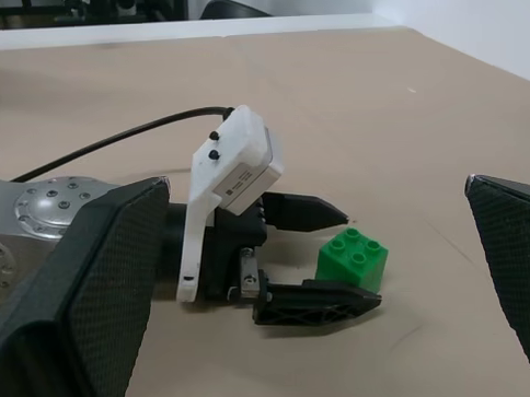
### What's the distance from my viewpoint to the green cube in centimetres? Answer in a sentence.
From the lens, the green cube is about 24.5 cm away.

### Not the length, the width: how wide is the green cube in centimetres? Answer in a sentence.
The green cube has a width of 4.0 cm.

